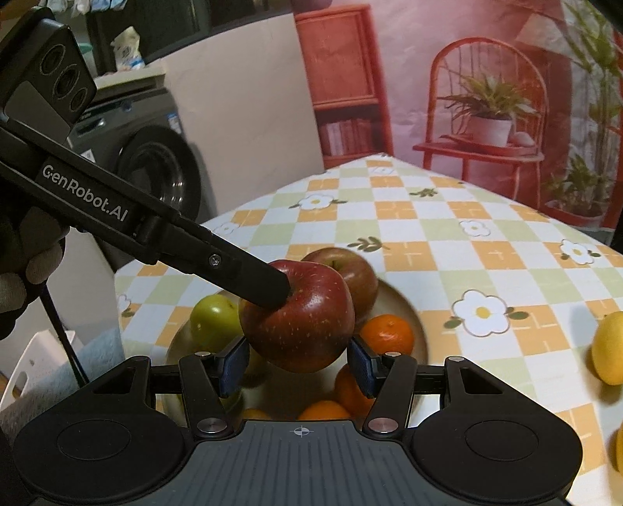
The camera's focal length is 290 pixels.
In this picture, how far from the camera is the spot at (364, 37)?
56.2 cm.
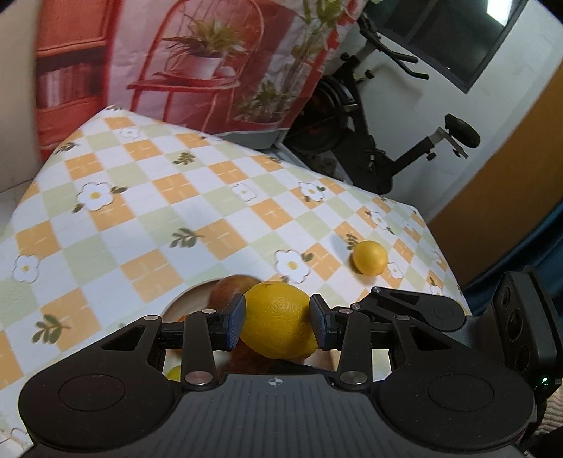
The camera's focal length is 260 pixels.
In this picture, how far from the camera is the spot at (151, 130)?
42.6 cm.
